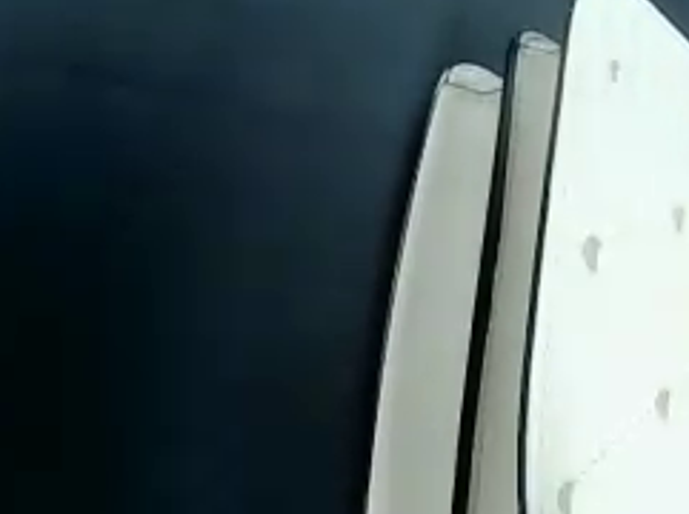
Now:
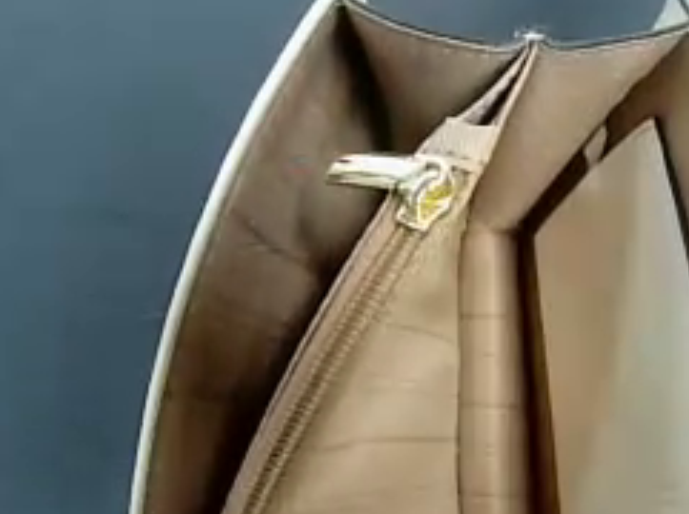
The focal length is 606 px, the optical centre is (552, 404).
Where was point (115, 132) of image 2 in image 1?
[370, 54]
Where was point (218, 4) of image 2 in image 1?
out of view
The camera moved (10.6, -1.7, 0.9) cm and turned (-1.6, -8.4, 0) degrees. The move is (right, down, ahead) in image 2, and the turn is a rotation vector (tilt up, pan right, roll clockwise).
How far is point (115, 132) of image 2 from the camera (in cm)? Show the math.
In image 1: (370, 54)
Lens distortion: too large to triangulate
Depth by eye ≈ 13.8 cm
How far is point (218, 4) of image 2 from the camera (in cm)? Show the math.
In image 1: out of view, so can't triangulate
Depth by eye ≈ 15.4 cm
